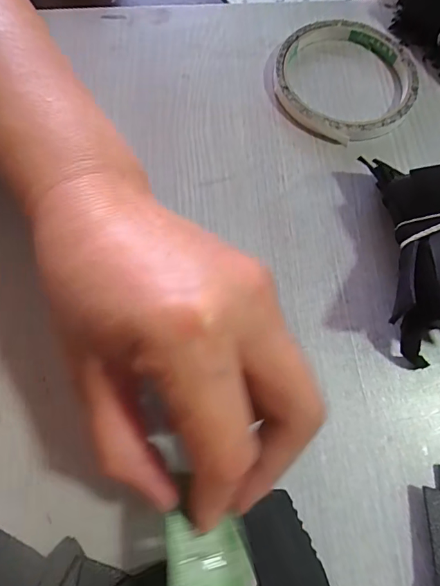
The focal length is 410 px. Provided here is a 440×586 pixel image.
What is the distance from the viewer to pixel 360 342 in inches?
8.22

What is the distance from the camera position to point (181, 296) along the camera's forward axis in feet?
0.385

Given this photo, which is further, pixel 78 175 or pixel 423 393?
pixel 423 393

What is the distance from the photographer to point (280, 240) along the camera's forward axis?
0.226 m

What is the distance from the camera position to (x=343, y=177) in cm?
24.1

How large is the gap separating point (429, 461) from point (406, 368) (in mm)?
44

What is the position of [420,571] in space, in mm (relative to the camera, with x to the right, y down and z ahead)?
(87, 121, 177)

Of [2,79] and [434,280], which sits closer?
[2,79]

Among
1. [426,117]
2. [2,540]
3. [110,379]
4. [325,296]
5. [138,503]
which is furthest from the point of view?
[426,117]

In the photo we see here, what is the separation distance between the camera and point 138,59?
0.266m

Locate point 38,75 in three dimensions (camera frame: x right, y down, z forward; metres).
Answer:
(-0.074, -0.088, 0.165)

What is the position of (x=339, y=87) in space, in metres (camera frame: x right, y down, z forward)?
(0.079, -0.135, 0.268)

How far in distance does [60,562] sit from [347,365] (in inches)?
6.05

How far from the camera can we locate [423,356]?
8.14 inches

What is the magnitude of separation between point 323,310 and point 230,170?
0.098m

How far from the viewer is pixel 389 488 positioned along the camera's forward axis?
18.8cm

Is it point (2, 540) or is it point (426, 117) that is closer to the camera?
point (2, 540)

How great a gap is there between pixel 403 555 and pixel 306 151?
0.214m

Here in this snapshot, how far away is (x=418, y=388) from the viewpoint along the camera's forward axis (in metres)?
0.202

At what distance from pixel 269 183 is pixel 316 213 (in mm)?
32

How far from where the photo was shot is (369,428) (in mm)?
196

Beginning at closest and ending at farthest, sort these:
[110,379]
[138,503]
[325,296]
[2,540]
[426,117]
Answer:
[110,379], [2,540], [138,503], [325,296], [426,117]

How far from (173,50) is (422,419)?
0.267 meters
